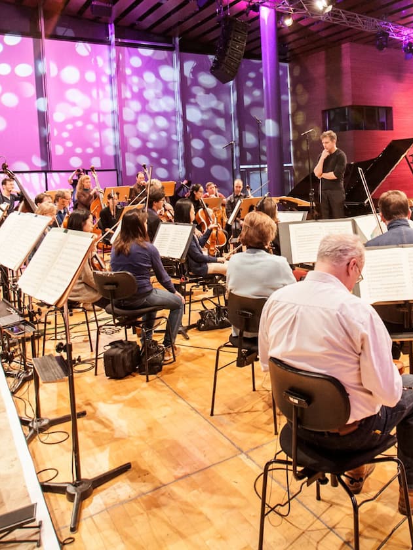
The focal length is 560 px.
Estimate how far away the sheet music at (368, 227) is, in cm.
565.2
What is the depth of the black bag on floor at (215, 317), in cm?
619.1
